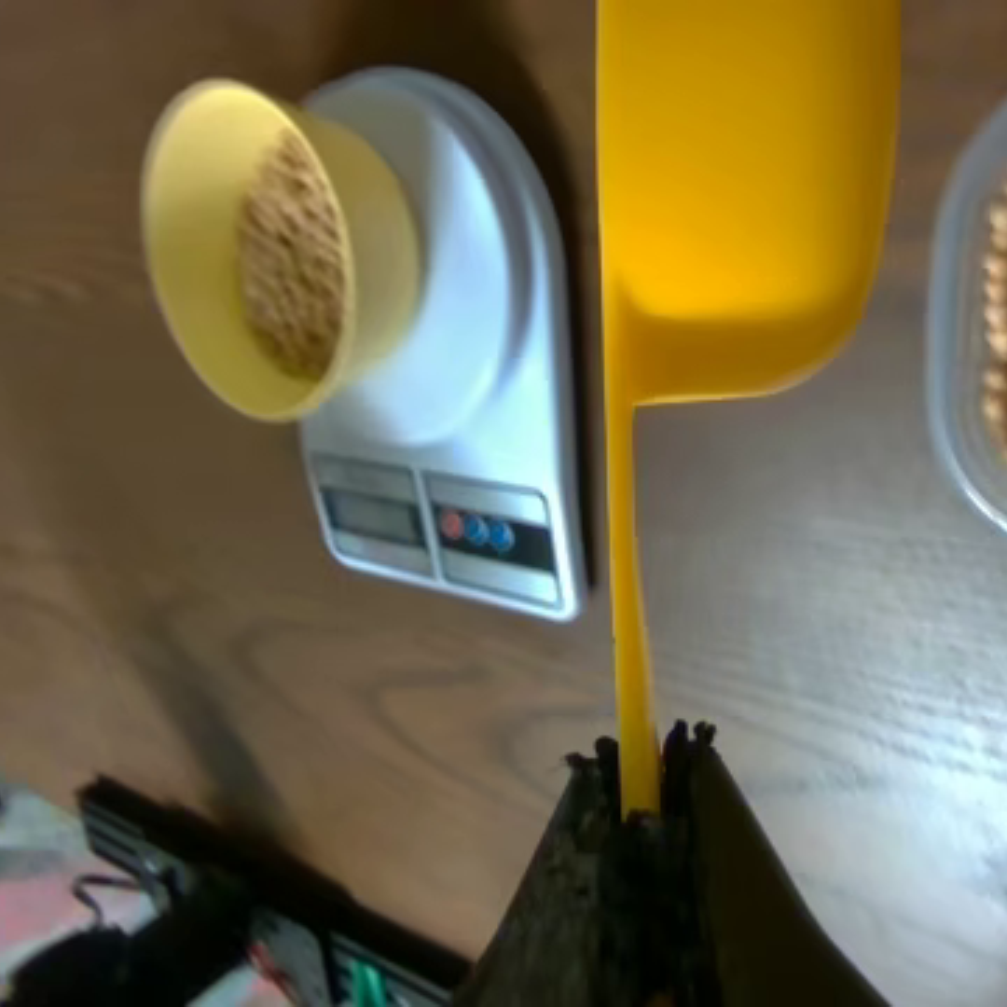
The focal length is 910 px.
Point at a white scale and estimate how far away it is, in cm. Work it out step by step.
Pixel: (443, 443)
Opposite edges: (414, 72), (448, 591)
Size in pixels = √((448 - 414)² + (591 - 72)²) = 520 px
Actual size ≈ 21.9 cm
Depth = focal length · actual size / size in pixels = 910 · 21.9 / 520 = 38.3 cm
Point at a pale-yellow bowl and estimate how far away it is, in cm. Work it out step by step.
Pixel: (225, 124)
Opposite edges: (169, 106), (365, 367)
Size in pixels = √((365 - 169)² + (367 - 106)²) = 326 px
Actual size ≈ 11.9 cm
Depth = focal length · actual size / size in pixels = 910 · 11.9 / 326 = 33.2 cm
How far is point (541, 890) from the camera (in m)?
0.07
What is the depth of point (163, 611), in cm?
60.0
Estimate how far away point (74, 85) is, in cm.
49.0
